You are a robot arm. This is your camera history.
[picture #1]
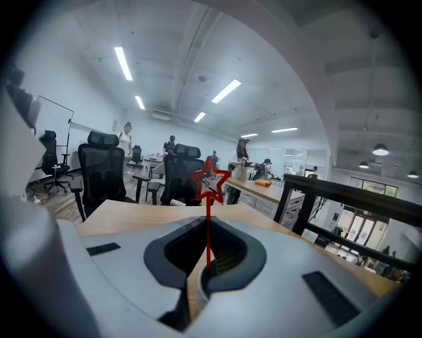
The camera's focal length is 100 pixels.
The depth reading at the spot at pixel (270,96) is 295 centimetres.
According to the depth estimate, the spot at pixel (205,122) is 604 centimetres from the camera.
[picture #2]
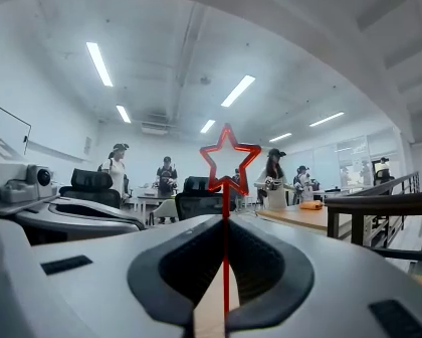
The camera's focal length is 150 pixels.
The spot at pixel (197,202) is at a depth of 150 centimetres.
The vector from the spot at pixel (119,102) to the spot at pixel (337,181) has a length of 805 centimetres.
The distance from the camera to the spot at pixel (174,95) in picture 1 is 352 centimetres.
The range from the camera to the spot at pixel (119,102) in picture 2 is 443 centimetres.
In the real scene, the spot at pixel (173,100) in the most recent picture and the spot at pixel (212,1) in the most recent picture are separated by 410 centimetres, point to point.
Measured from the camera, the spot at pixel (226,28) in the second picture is 204 centimetres away.
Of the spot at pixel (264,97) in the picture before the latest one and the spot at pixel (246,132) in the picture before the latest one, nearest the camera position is the spot at pixel (264,97) in the picture before the latest one.
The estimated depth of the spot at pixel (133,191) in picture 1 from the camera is 227 centimetres.
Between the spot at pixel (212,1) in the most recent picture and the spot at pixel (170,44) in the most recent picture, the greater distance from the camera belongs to the spot at pixel (170,44) in the most recent picture.
